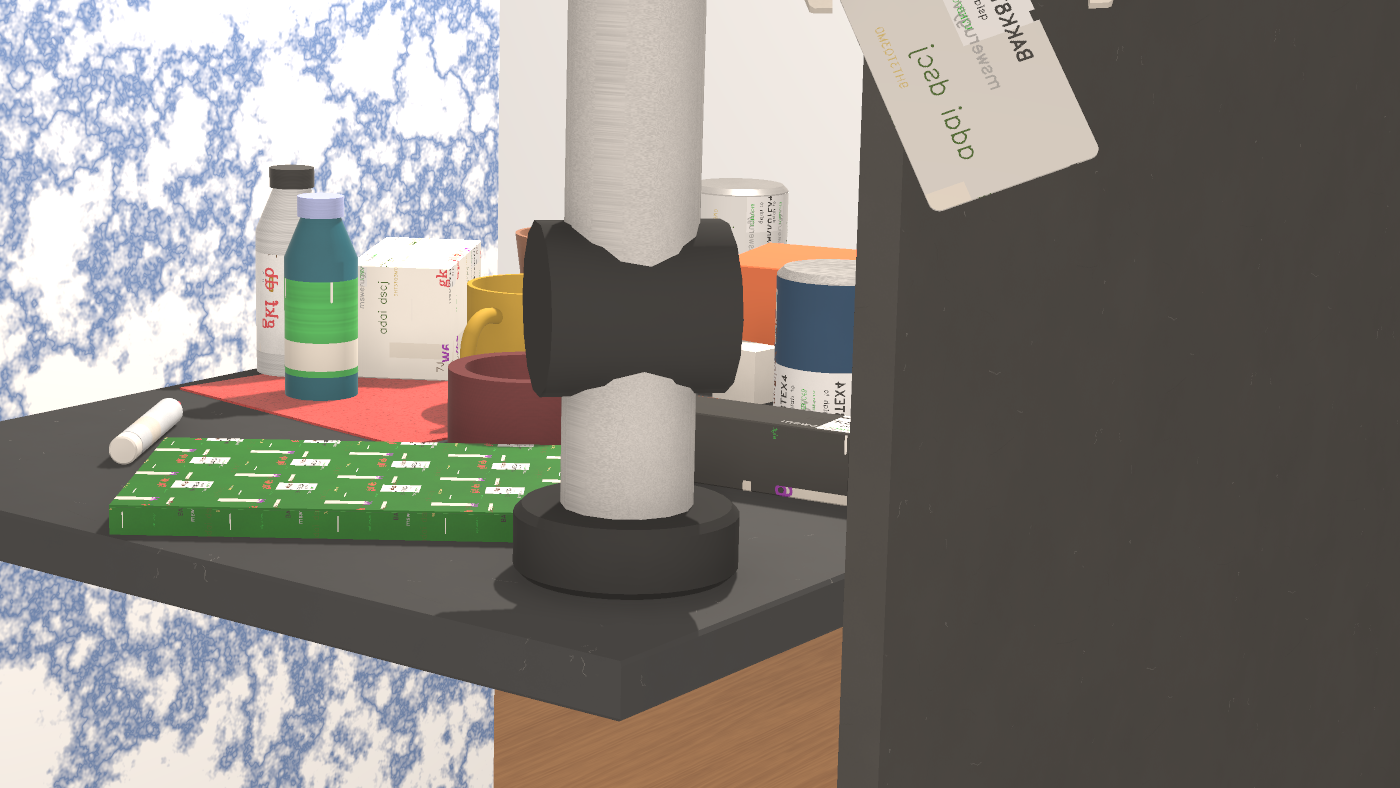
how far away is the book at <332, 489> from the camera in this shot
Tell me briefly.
The estimated depth of the book at <332, 489> from the camera is 1.41 metres.
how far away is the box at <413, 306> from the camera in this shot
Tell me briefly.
The estimated depth of the box at <413, 306> from the camera is 1.76 metres.
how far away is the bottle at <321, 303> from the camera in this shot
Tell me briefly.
The estimated depth of the bottle at <321, 303> from the camera is 1.68 metres.
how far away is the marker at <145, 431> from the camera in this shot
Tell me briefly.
The estimated depth of the marker at <145, 431> from the camera is 1.54 metres.
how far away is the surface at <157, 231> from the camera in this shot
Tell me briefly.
The estimated depth of the surface at <157, 231> from the camera is 2.13 metres.
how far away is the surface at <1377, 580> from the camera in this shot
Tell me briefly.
The estimated depth of the surface at <1377, 580> from the camera is 1.56 metres.
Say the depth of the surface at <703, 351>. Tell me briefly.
The camera sees the surface at <703, 351> at a depth of 1.27 metres.
